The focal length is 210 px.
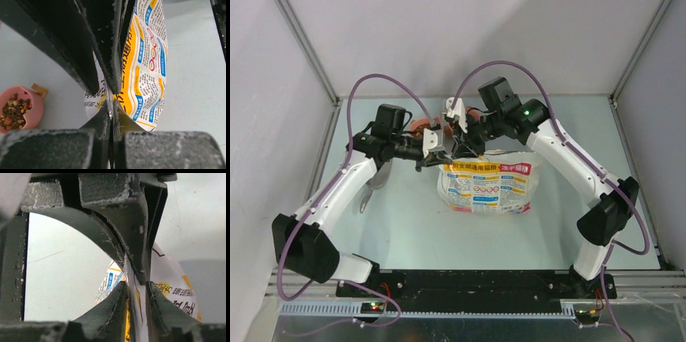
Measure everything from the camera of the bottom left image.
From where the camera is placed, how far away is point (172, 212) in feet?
1.388

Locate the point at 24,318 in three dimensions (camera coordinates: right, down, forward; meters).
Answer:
(-0.171, 0.121, 0.436)

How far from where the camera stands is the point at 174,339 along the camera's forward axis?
0.140 ft

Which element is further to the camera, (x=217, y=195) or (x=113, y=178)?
(x=217, y=195)

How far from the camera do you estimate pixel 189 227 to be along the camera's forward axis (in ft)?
1.358

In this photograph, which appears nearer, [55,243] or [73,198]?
[73,198]

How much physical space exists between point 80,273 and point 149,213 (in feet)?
0.988

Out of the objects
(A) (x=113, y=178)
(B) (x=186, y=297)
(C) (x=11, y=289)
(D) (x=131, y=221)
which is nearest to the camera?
(A) (x=113, y=178)

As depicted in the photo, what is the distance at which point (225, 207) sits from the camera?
40.9 centimetres

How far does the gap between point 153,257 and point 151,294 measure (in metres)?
0.085

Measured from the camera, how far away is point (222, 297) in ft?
1.267

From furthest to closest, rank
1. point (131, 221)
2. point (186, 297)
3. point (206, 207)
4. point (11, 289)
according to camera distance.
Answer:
1. point (11, 289)
2. point (206, 207)
3. point (186, 297)
4. point (131, 221)

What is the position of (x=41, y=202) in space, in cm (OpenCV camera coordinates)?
(-2.9, -2.2, 9.1)

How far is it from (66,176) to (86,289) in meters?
0.354

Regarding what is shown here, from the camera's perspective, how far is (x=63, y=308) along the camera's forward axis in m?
0.428

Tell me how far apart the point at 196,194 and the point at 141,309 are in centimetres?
34.6

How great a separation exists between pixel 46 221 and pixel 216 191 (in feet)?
1.163

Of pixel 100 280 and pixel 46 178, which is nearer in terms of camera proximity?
pixel 46 178

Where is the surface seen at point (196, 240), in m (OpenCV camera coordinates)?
(0.166, -0.033, 0.409)

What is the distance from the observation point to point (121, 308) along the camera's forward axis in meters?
0.101

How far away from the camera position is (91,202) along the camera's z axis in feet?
0.271

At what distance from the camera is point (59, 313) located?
428 mm
